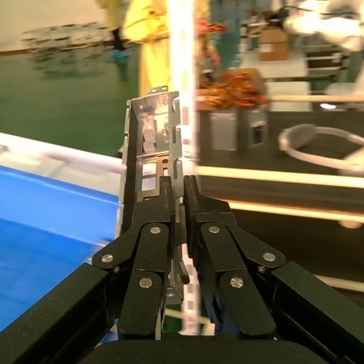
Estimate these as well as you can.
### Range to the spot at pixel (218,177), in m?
Around 1.047m.

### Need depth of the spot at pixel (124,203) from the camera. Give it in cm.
Looks like 17.2cm.

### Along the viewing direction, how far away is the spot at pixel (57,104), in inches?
Estimated at 157.5in.

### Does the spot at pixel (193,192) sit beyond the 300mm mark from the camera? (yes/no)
No

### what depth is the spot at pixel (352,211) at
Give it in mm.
The camera is 945mm from the spot at pixel (352,211).

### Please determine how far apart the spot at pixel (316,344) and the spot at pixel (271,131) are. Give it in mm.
It comes to 1257mm.

